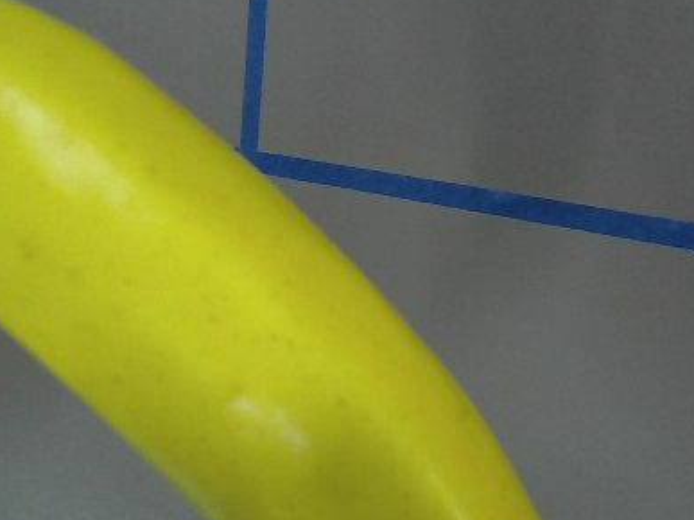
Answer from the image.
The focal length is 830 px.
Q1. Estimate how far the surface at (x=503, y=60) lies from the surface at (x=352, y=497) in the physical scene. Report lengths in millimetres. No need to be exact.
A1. ~261mm

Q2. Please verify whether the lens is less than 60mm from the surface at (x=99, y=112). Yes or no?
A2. no

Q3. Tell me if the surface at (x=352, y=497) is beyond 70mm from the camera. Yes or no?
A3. yes

